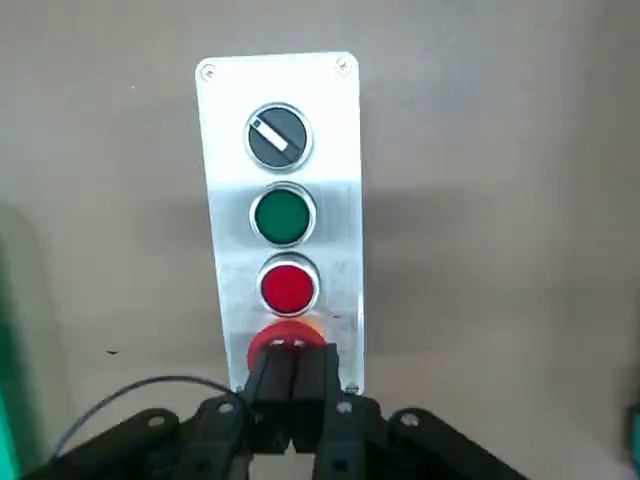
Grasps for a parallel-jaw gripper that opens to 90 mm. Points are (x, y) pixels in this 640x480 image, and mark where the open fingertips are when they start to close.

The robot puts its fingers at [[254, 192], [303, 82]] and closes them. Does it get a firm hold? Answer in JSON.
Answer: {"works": false, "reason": "blocked"}

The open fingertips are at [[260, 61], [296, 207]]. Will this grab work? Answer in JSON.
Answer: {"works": false, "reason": "blocked"}

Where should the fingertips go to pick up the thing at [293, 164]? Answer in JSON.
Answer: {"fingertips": [[206, 129], [351, 144]]}

